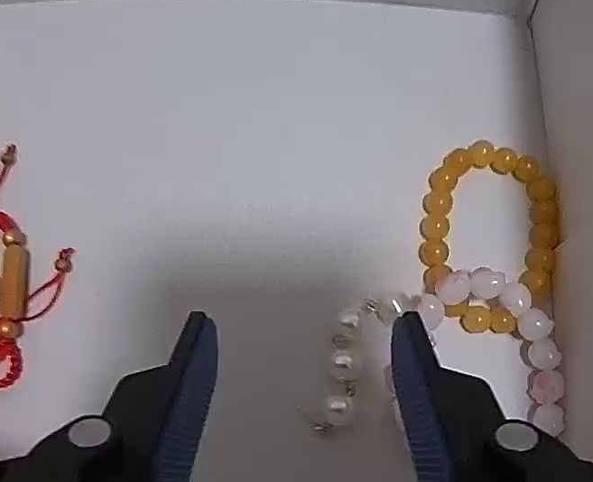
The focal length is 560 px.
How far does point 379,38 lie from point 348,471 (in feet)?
0.587

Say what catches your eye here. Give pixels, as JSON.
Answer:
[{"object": "yellow bead bracelet", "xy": [486, 228]}, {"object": "pink bead bracelet", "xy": [545, 385]}, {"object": "pearl bracelet", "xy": [346, 359]}]

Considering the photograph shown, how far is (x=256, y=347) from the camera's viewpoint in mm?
197

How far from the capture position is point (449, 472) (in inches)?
2.93

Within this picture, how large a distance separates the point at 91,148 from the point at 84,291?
0.204 ft

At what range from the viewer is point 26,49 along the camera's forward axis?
0.243 metres

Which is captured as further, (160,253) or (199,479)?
(160,253)

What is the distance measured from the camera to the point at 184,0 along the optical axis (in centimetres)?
24.5

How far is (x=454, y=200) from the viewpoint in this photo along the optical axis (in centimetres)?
20.7

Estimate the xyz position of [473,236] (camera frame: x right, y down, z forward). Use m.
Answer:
(0.067, -0.001, 0.203)

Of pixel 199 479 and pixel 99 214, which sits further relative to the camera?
pixel 99 214

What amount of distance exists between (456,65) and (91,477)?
21.4cm

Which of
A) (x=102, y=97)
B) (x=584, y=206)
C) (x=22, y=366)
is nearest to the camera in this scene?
(x=584, y=206)

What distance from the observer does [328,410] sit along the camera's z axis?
0.621ft

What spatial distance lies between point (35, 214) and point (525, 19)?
238 mm

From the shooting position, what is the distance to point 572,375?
173 millimetres

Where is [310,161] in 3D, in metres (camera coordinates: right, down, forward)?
(0.006, -0.031, 0.217)

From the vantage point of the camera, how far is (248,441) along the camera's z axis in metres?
0.188
